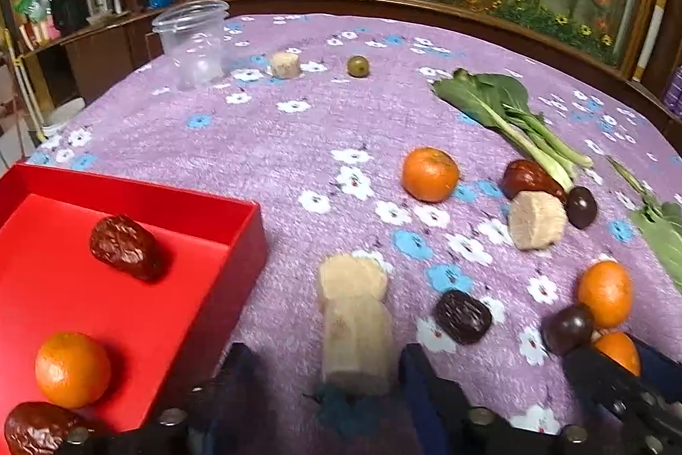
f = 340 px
Input: How long is the beige chunk located at (359, 359)?
Output: approx. 1.4 inches
Input: The beige chunk located at (359, 359) — how wide is it in reality?
Output: approx. 1.0 inches
Input: For this image, determine the depth of the pale chunk located at (344, 275).
Output: approx. 5.5 inches
Input: depth check: the beige chunk located at (359, 359) vs the tangerine located at (429, 176), which is farther
Output: the tangerine
